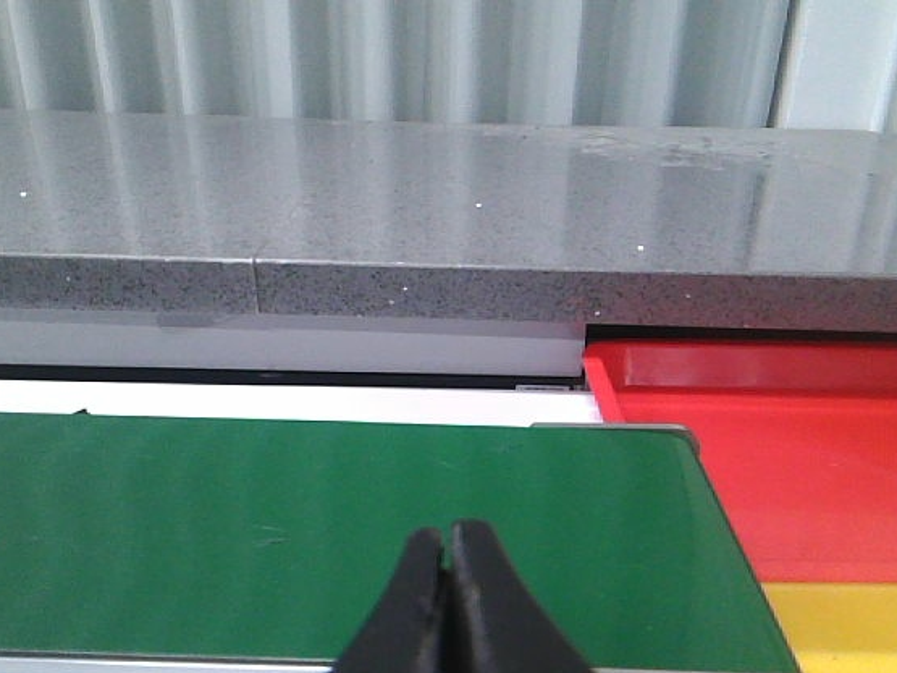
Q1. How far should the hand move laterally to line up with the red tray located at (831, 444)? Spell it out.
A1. Right by nine inches

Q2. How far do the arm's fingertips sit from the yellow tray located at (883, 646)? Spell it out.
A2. Twelve inches

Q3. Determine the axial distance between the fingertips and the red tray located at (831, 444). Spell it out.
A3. Thirteen inches

